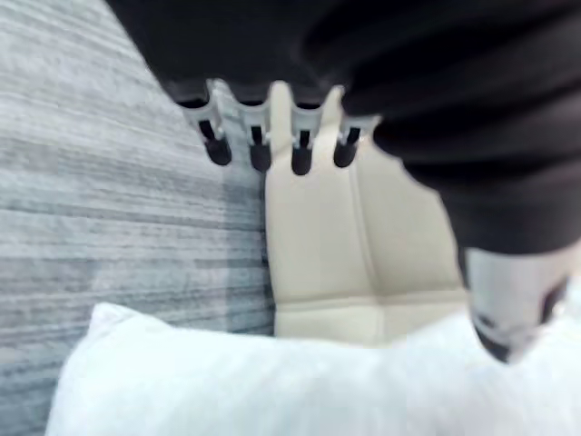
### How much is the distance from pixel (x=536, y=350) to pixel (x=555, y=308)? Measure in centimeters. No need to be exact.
Straight line: 6 centimeters.

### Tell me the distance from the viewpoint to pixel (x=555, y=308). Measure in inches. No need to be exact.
Roughly 3 inches.

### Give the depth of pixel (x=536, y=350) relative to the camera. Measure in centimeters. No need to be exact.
I'd say 13 centimeters.

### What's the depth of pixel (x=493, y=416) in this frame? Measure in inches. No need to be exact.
Pixel (x=493, y=416) sits about 4 inches away.

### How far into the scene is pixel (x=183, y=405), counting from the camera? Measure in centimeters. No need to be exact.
13 centimeters or so.

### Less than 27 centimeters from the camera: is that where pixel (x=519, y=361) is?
Yes

